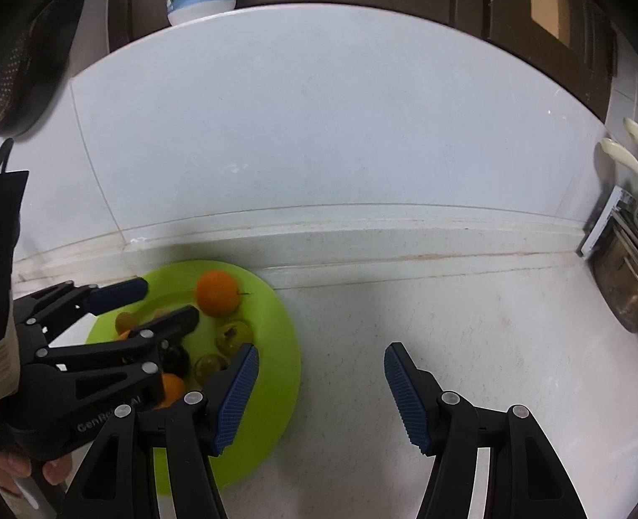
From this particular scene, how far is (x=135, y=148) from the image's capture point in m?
0.169

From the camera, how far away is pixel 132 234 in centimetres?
23.0

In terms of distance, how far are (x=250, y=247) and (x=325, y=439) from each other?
0.183m

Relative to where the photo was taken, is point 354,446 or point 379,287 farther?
point 379,287

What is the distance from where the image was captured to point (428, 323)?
21.8 cm

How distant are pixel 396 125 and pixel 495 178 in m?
0.135

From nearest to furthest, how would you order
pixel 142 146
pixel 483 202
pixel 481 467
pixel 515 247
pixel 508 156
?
1. pixel 481 467
2. pixel 142 146
3. pixel 508 156
4. pixel 483 202
5. pixel 515 247

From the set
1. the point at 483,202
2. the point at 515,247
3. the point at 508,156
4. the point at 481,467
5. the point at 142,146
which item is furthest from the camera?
the point at 515,247

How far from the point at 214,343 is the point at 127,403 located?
125mm

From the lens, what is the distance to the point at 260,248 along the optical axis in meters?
0.248

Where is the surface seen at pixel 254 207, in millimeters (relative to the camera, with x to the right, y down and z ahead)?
(-60, -49, 233)

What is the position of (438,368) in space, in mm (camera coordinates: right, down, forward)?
(101, 90, 185)

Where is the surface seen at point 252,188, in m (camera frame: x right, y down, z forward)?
(-0.059, -0.063, 0.219)

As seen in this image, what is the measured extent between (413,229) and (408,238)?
1.3cm

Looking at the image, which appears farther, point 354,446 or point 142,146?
point 142,146

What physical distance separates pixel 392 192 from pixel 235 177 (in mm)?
144

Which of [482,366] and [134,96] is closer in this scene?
[134,96]

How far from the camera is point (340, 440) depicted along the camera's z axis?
147 millimetres

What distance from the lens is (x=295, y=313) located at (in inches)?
8.96

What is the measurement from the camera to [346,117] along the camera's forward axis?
183 millimetres

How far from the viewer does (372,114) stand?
181mm

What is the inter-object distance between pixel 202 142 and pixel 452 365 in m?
0.280

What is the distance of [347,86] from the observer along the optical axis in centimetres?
16.4
